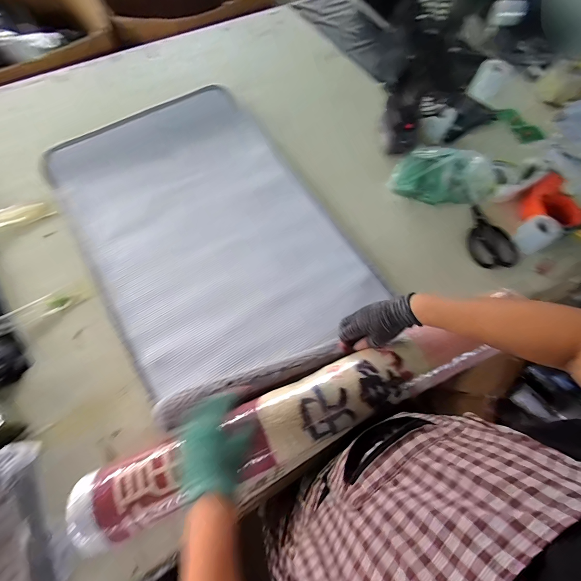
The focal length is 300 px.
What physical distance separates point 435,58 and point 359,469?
75.0 centimetres

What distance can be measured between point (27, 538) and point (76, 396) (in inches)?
7.69

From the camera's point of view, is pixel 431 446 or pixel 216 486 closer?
pixel 431 446

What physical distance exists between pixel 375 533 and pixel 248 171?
724mm

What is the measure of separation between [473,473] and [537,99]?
3.138 ft

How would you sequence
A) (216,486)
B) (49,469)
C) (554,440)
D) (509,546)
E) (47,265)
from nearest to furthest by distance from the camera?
(509,546) → (216,486) → (49,469) → (47,265) → (554,440)

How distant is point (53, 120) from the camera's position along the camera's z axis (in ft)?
2.56

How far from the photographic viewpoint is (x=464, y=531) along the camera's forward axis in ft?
0.73

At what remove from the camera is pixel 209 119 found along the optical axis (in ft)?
2.46

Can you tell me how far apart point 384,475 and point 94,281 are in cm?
60.9

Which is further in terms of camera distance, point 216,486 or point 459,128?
point 459,128

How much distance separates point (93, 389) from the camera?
54.5 centimetres

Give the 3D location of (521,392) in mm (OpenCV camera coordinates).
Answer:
(592, 262, 778)

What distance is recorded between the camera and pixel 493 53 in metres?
0.84

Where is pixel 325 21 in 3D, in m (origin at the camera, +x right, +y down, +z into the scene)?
(0.105, -0.807, 0.912)

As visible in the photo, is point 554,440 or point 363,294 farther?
point 554,440

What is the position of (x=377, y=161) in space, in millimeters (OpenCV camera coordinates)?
(218, -321, 760)

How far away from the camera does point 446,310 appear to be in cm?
45.0

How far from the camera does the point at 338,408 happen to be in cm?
46.8

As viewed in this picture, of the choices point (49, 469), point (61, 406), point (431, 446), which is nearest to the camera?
point (431, 446)

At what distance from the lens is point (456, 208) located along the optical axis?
691 millimetres

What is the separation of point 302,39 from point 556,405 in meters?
1.07

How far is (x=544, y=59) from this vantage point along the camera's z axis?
0.73 metres
